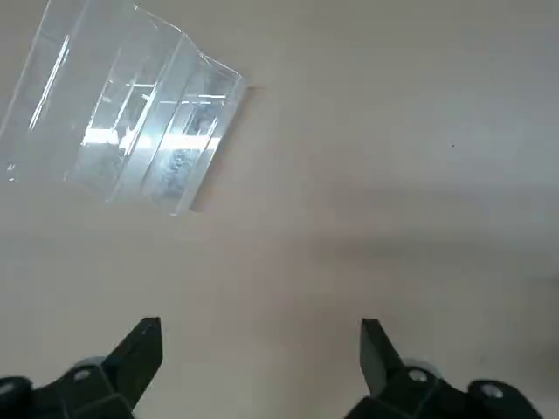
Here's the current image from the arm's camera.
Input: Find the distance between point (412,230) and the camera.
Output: Approximately 0.560 m
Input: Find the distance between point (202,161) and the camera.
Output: Approximately 0.554 m
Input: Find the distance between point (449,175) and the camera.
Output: Approximately 0.546 m
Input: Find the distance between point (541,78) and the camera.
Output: Approximately 0.521 m
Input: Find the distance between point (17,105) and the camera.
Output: Approximately 0.541 m
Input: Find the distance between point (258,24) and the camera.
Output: Approximately 0.522 m
